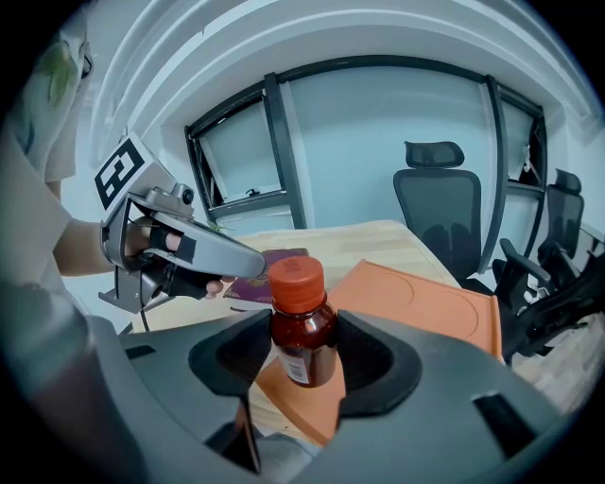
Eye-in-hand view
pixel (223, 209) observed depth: 121.0 centimetres.
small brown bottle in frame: Yes.
